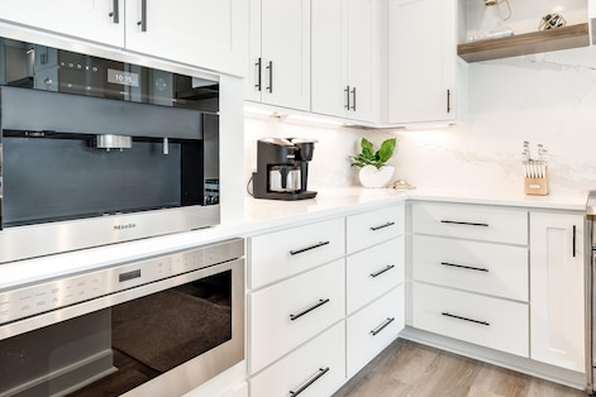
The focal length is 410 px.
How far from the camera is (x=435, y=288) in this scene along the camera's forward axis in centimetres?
239

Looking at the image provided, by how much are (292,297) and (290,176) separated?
0.71 metres

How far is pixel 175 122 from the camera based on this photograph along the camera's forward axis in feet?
4.06

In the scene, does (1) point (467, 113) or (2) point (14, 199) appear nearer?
(2) point (14, 199)

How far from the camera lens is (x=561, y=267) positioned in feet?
6.58

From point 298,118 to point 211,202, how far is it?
4.14 feet

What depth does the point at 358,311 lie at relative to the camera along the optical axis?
2021 millimetres

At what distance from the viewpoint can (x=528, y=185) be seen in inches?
94.5

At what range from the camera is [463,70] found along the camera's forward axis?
2.67 metres

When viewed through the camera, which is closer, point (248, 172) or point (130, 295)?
point (130, 295)

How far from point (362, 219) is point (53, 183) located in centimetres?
137

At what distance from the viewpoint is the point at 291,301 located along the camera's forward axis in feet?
5.19

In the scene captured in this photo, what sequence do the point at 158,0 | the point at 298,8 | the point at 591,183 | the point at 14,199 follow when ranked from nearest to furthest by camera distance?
1. the point at 14,199
2. the point at 158,0
3. the point at 298,8
4. the point at 591,183

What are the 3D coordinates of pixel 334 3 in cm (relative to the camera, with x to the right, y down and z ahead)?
(21, -110, 228)

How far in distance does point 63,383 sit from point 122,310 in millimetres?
197

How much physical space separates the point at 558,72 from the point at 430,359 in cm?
189

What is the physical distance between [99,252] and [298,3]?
62.4 inches

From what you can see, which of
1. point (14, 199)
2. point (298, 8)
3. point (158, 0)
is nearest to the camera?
point (14, 199)

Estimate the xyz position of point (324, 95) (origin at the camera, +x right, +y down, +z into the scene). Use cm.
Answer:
(15, -57, 224)

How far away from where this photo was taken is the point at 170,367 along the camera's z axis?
1.19 meters

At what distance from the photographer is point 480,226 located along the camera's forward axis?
7.25ft

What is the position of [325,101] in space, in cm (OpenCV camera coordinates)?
(15, -54, 225)

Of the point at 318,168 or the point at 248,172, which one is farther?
the point at 318,168
